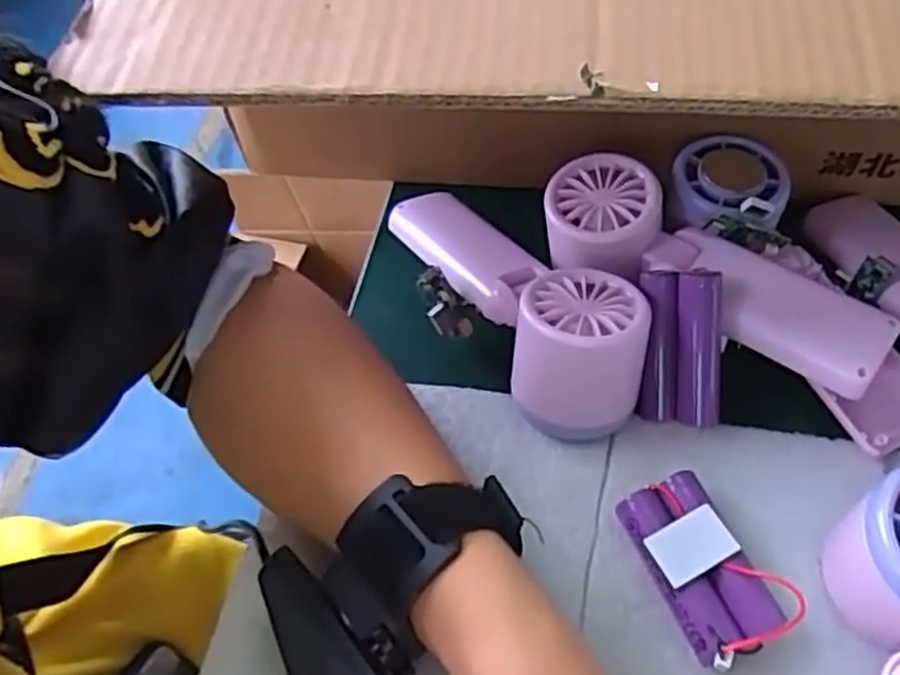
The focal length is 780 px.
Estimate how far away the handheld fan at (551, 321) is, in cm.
35.2
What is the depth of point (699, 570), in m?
0.283
